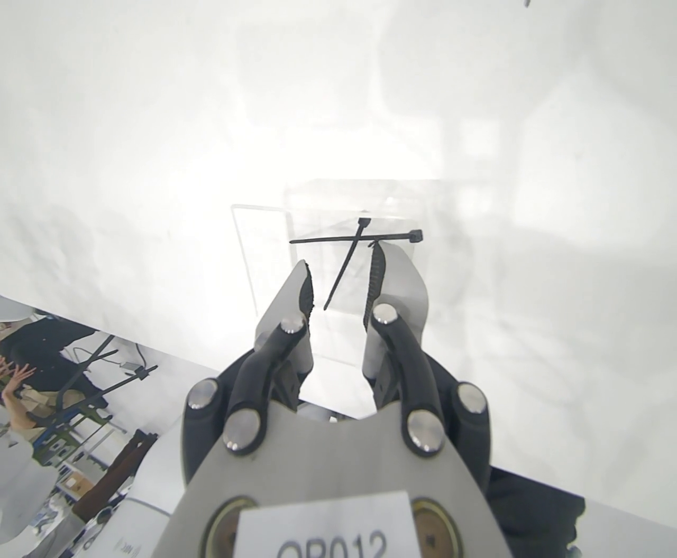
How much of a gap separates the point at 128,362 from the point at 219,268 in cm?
302.3

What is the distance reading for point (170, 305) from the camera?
0.258m

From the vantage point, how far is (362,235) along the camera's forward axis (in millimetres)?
146

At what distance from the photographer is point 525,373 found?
15.2 centimetres

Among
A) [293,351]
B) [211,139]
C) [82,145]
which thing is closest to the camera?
[293,351]

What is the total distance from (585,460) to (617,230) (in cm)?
17.2

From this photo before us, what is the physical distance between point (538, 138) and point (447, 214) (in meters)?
0.046

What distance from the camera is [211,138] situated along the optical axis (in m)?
0.152

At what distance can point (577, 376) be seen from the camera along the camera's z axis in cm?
14.2

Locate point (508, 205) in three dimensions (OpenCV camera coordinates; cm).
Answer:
(8.0, -2.9, 11.6)

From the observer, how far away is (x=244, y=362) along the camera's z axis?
77 mm

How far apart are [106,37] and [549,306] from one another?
1.010ft

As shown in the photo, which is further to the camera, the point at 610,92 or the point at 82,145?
the point at 82,145

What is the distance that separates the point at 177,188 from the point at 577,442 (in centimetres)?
33.9

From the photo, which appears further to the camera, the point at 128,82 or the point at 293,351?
the point at 128,82

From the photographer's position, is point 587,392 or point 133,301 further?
point 133,301

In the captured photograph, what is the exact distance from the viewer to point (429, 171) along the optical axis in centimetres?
12.1

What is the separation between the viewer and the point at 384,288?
9.9cm

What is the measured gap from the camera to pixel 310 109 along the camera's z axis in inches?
4.94

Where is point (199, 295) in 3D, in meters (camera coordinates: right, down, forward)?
(-0.140, 0.029, 0.231)

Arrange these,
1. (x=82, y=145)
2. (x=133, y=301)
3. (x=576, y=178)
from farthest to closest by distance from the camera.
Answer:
(x=133, y=301) → (x=82, y=145) → (x=576, y=178)

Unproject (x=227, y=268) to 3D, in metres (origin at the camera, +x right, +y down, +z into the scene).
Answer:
(-0.097, 0.003, 0.201)

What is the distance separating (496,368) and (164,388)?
10.098ft
